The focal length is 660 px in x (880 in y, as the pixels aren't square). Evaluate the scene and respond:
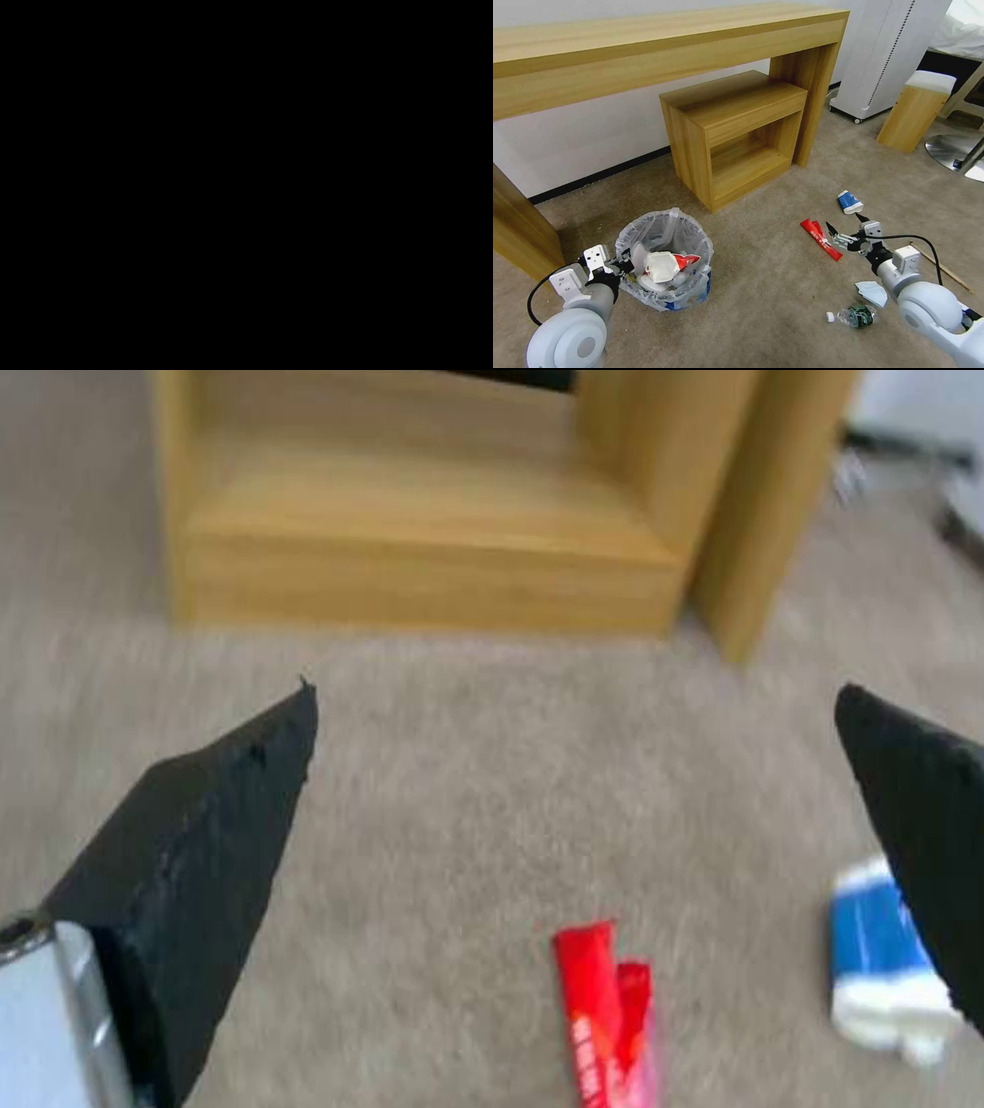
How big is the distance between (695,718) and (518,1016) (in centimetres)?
37.2

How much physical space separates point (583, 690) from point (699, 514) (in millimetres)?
208

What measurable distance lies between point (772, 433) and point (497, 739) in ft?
1.34

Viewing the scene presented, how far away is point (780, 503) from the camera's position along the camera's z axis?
0.72 meters

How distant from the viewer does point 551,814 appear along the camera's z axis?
2.015 ft

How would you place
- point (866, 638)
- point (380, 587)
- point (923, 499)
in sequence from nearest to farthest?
point (380, 587) < point (866, 638) < point (923, 499)

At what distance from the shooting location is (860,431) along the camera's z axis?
1481 mm

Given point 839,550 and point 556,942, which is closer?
point 556,942

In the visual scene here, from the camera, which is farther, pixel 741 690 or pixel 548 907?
pixel 741 690

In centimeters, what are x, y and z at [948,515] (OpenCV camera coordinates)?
(96.3, -35.2, 129.6)

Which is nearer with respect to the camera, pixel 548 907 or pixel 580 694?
pixel 548 907

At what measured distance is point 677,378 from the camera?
0.74 m

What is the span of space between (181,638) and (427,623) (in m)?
0.25

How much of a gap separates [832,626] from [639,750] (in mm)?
463

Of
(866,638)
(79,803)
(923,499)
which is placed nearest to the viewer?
(79,803)

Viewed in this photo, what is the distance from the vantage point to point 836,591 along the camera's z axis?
1.03 m

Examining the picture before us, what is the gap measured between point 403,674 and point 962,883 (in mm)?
618

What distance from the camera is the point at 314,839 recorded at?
54.9 cm

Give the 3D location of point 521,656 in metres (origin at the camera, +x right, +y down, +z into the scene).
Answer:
(0.035, -0.072, 0.743)

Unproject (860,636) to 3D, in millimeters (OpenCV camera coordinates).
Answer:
(563, -116, 954)

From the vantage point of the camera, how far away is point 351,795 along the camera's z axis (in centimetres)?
58.3

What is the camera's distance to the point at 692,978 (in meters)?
0.54

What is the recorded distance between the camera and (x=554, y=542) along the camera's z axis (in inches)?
28.79
